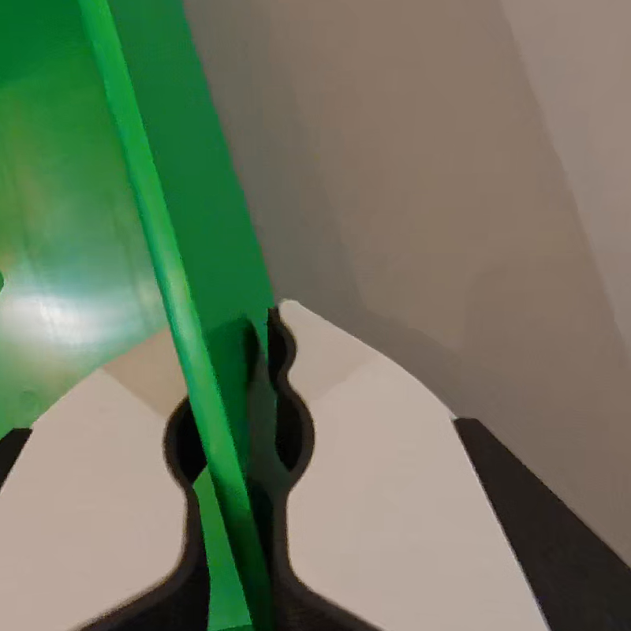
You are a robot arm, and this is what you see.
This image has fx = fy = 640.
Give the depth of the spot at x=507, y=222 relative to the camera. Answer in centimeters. 18.2 cm
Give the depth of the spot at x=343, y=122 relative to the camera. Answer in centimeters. 19.3 cm
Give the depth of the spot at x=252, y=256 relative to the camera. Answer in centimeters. 16.2 cm
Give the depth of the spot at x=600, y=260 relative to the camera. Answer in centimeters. 17.7 cm
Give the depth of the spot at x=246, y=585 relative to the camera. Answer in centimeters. 9.3 cm
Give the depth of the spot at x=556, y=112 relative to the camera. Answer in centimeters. 18.1 cm
